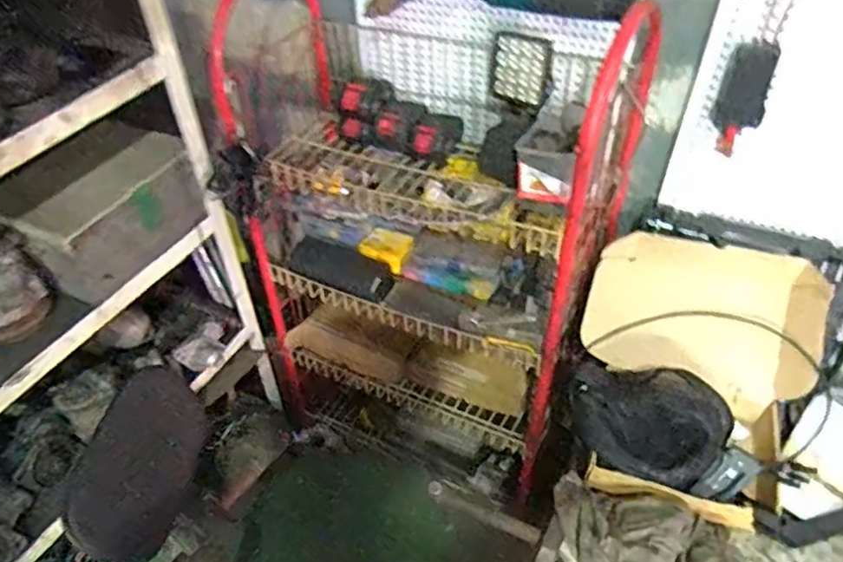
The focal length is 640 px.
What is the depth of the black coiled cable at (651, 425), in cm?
101.7
